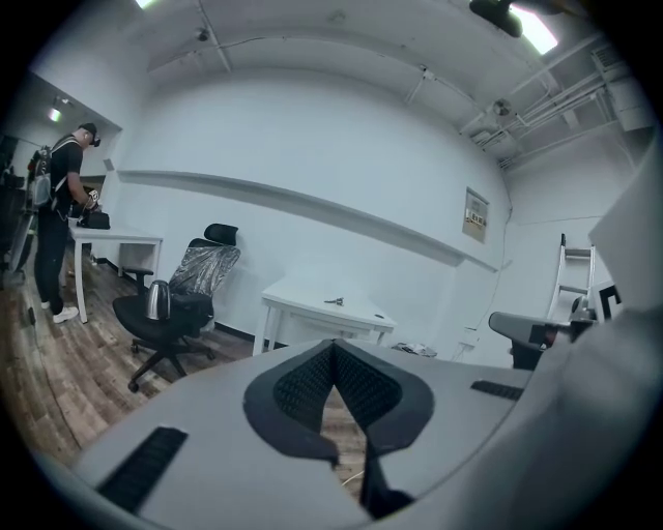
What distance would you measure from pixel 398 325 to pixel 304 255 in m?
1.209

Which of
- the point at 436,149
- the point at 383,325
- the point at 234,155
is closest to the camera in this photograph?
the point at 383,325

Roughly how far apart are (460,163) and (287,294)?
7.289ft

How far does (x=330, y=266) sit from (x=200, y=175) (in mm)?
1583

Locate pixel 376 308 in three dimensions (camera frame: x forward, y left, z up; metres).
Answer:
(1.142, -0.340, -0.343)

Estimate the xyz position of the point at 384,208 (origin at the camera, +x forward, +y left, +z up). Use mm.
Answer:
(1259, -452, 477)

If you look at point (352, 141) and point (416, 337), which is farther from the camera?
point (416, 337)

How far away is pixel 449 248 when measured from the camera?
1.428 meters

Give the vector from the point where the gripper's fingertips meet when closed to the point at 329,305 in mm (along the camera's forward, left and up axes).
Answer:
(807, 20, -197)

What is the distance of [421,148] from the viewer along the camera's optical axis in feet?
4.100

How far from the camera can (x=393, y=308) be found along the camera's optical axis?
1500 millimetres

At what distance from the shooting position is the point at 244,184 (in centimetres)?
126.0

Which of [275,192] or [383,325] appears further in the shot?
[275,192]

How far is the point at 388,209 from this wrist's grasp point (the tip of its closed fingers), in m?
1.355

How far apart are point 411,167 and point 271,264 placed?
5.273 feet

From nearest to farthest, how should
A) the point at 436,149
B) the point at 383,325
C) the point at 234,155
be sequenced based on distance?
the point at 383,325, the point at 234,155, the point at 436,149

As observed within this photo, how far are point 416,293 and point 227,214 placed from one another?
206.1 centimetres

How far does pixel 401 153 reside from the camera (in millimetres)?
1238

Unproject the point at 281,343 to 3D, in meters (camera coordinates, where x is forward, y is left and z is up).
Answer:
(1.402, 0.497, -0.778)

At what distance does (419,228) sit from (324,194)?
0.888 metres

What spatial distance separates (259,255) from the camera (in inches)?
53.51

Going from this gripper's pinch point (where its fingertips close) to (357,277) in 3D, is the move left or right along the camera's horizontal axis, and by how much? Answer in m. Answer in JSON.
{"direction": "right", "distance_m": 0.235}

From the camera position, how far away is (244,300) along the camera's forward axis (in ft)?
4.525

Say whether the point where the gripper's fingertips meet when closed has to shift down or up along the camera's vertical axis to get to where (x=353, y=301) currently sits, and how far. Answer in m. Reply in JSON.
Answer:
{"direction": "down", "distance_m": 0.240}

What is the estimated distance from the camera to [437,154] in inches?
49.93

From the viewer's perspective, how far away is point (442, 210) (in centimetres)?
130.8

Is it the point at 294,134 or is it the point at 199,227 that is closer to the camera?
the point at 294,134
